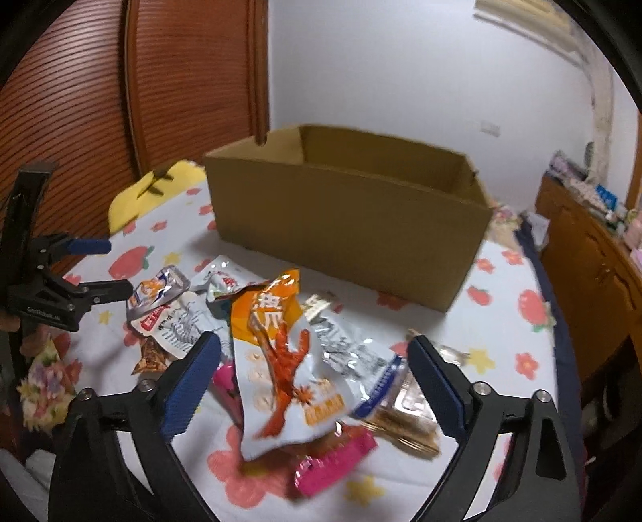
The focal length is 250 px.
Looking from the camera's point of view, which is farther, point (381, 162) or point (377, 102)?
point (377, 102)

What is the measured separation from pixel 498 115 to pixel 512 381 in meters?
2.092

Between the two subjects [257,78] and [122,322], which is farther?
[257,78]

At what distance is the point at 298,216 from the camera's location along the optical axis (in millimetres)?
242

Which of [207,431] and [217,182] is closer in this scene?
[207,431]

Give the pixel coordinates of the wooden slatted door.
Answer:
[80,100]

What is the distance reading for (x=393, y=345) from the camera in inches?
8.06

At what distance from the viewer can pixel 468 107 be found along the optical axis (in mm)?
1343

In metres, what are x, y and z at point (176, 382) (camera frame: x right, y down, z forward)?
(-0.047, 0.040, 0.069)

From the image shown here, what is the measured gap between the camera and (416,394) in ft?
0.496

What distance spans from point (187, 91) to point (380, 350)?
42.38 inches

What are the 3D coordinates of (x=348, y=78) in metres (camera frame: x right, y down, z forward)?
(0.280, -1.534, 1.593)

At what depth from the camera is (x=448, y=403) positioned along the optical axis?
0.219 ft

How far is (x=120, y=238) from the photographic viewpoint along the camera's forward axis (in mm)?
332

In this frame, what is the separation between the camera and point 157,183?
0.657 m

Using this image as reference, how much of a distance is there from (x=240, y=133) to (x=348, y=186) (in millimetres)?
1168

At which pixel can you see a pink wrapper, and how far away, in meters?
(333,462), 0.109 meters

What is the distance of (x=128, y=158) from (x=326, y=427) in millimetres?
967

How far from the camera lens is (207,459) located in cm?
12.3
